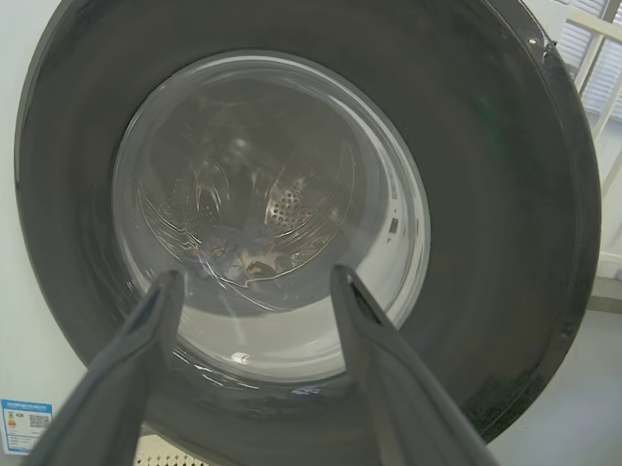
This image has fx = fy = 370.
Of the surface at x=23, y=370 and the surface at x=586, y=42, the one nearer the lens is the surface at x=23, y=370.
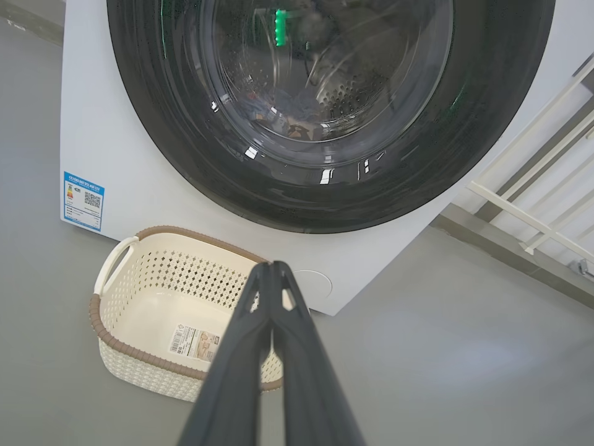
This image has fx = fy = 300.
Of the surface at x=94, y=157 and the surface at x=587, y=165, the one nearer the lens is the surface at x=94, y=157.
